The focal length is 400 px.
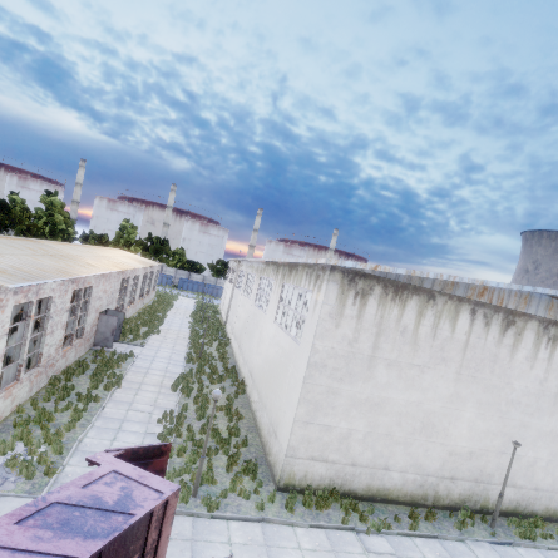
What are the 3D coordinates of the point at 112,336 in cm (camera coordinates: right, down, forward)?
(-1090, 391, 2617)

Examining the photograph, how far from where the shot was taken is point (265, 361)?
65.3 ft

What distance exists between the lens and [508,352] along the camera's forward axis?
48.1ft

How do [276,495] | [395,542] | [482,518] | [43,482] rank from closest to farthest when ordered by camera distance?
[43,482]
[395,542]
[276,495]
[482,518]

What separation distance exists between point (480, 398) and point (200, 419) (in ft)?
38.6

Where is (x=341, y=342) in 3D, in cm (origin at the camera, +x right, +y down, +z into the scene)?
(213, 223, 1344)

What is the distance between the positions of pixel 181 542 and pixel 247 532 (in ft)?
6.34

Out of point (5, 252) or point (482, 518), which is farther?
point (5, 252)

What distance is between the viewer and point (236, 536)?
34.5 feet

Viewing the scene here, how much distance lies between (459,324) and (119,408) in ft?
47.3

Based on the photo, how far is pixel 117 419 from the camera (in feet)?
53.0

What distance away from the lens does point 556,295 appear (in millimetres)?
14221

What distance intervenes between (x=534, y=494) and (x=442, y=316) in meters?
8.63

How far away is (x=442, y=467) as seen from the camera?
14397 mm

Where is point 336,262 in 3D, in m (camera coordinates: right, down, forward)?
(1.82, -0.44, 12.65)

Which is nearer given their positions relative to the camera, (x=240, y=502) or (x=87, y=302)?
(x=240, y=502)

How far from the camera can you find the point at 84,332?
23.3 metres

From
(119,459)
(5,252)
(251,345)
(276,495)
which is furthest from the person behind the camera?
(251,345)

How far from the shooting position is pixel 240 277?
4253 cm

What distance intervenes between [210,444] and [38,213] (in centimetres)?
5406

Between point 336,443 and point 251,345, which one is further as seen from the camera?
point 251,345

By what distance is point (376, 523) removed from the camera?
1192cm

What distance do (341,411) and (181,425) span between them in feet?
24.1
